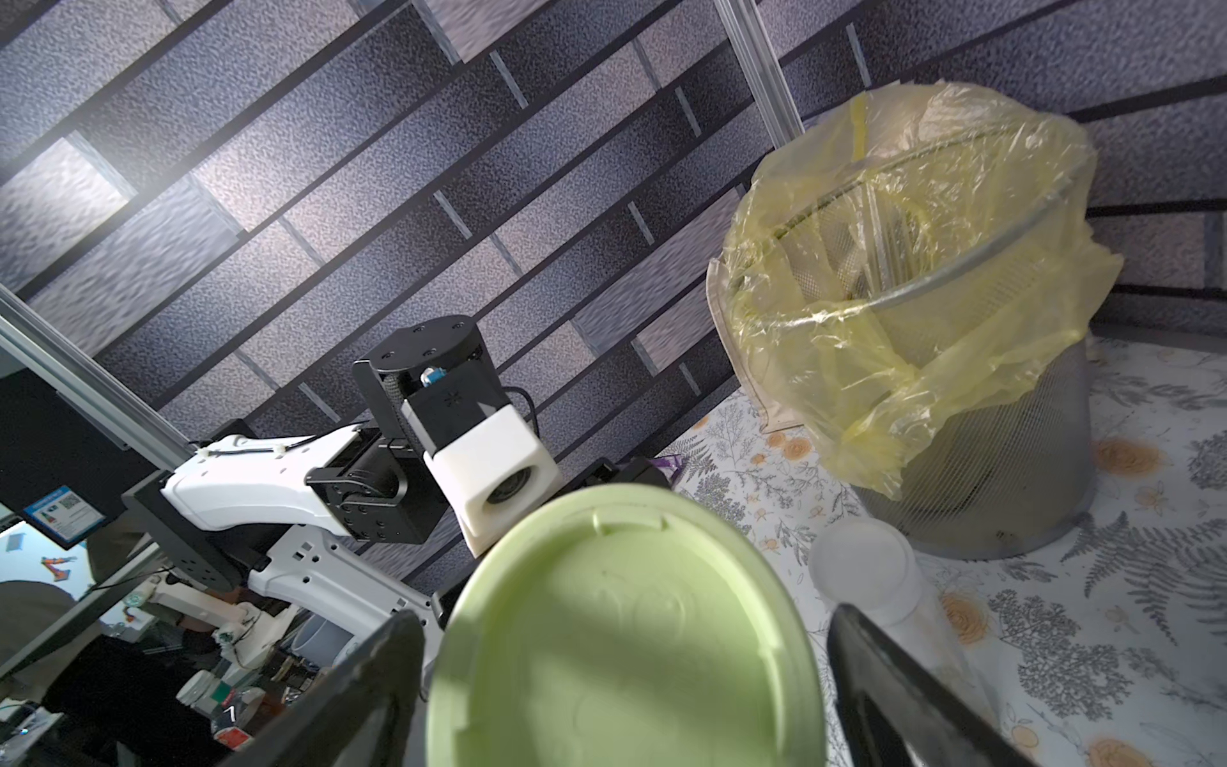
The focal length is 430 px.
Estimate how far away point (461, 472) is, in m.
0.138
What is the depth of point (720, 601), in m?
0.094
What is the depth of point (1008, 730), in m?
0.287
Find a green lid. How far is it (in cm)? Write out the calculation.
Location: (662, 632)
Edges: (448, 625), (802, 625)
Apparent size = 802 - 448 = 354 px
Real size ≈ 7.5 cm
Distance from the camera = focal length × real size / apparent size = 430 × 7.5 / 354 = 9.1 cm
